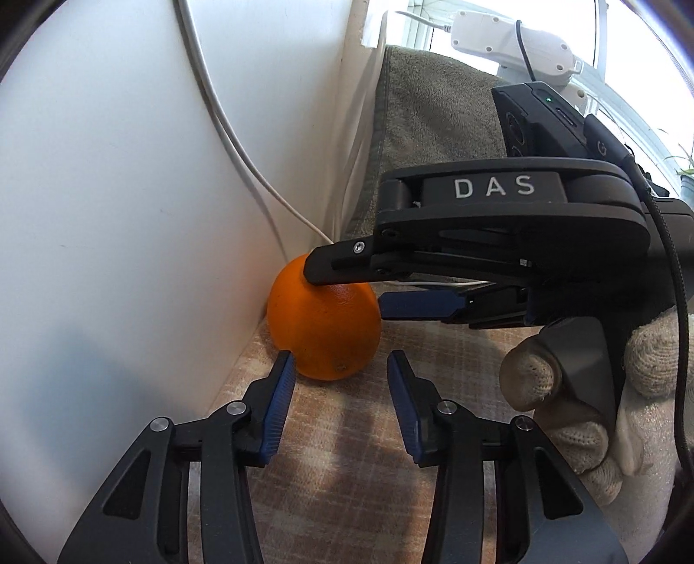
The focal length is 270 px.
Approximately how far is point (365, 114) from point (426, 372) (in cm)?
19.7

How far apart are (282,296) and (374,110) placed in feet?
0.52

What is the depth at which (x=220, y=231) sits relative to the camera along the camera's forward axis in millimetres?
100

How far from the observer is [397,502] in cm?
10.2

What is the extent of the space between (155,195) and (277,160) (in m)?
0.08

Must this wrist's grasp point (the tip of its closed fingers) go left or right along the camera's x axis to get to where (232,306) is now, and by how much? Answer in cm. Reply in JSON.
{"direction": "left", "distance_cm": 5.5}

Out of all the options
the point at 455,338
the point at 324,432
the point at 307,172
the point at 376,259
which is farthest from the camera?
the point at 455,338

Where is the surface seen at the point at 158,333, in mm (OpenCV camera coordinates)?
(-65, 16, 77)

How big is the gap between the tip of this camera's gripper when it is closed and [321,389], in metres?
0.03

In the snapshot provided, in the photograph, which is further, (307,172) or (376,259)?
(307,172)

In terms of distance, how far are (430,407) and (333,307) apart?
65 millimetres

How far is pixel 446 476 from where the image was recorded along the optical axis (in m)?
0.04

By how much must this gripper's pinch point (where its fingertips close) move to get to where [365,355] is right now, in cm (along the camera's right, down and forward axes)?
(1.3, 0.0, 0.5)

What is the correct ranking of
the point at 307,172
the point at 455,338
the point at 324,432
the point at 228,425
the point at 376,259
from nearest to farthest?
1. the point at 228,425
2. the point at 376,259
3. the point at 324,432
4. the point at 307,172
5. the point at 455,338

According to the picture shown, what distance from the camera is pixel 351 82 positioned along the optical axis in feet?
0.53

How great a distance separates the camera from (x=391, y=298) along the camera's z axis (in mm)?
167

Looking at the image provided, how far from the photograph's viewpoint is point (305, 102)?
0.415 ft

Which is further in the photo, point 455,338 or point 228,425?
point 455,338

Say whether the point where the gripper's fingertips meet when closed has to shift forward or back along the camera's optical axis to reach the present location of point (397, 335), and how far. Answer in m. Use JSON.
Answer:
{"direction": "forward", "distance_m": 0.058}

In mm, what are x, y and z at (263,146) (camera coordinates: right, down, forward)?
(-36, -66, 108)

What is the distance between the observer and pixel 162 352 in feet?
0.26

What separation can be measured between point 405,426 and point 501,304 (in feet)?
0.32

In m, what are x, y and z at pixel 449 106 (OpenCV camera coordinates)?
(0.081, -0.137, 0.155)

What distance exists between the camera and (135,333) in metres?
0.07

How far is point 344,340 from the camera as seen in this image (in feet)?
0.41

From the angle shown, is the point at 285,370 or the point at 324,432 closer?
the point at 285,370

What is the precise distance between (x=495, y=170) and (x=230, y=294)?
0.394 feet
